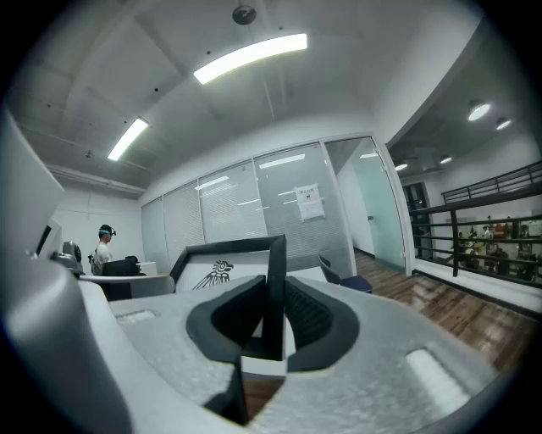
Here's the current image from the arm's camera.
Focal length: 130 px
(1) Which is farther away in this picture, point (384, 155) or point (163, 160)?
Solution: That would be point (163, 160).
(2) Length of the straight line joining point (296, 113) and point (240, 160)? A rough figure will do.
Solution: Roughly 1.4m in a straight line.
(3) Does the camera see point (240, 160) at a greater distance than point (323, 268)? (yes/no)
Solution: yes
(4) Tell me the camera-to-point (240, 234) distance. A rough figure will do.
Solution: Roughly 2.0m.
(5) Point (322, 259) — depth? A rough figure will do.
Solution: Depth: 1.4m.
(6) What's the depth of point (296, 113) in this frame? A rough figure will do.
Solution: 2.0m.
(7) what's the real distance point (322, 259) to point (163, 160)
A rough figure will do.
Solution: Roughly 4.0m in a straight line.
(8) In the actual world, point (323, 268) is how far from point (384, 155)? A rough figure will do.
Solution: Roughly 2.1m.
